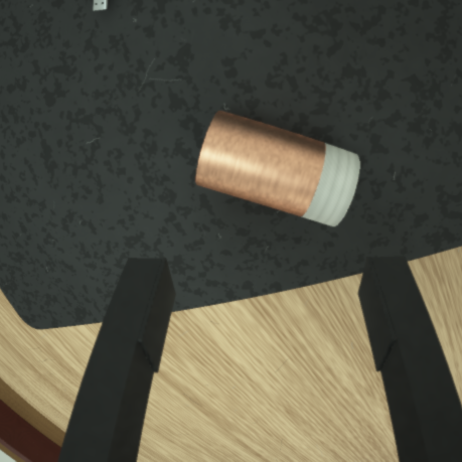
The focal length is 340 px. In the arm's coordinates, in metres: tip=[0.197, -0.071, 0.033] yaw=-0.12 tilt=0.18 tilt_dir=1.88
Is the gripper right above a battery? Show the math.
Battery: at (278, 168)
Spot straight below the gripper: (276, 194)
Offset right in the picture ≈ 0.001 m
Offset up in the picture ≈ 0.024 m
Picture right, in the arm's axes = (cos(yaw), sin(yaw)) = (cos(-0.12), sin(-0.12)) = (0.993, -0.120)
Picture up, in the arm's axes = (-sin(yaw), cos(yaw)) = (0.120, 0.993)
Move = offset right * picture right + offset up * picture up = 0.001 * (0.993, -0.120) + 0.024 * (0.120, 0.993) = (0.004, 0.024) m
Target = tip + move = (0.197, -0.071) + (0.004, 0.024) = (0.201, -0.047) m
Distance to move = sqrt(0.004^2 + 0.024^2) = 0.024 m
Lined up (within 0.02 m)? 0.024 >= 0.02, so no
